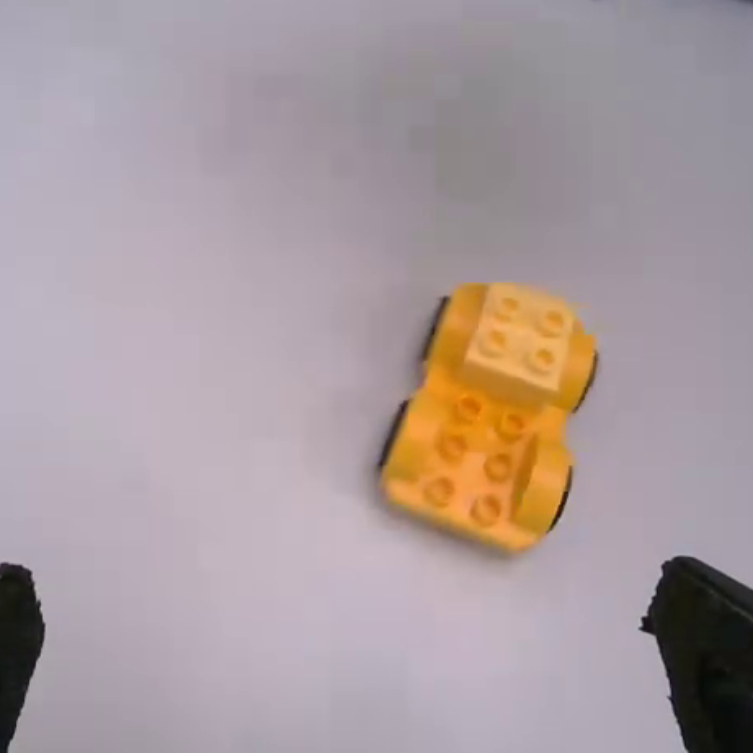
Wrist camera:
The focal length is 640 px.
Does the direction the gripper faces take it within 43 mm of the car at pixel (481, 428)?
nope
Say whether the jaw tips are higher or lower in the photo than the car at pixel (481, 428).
Lower.
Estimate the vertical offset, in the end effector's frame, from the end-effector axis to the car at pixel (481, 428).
0.04 m down.
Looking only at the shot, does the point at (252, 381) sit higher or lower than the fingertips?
Higher.
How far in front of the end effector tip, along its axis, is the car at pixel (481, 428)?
0.11 m forward.
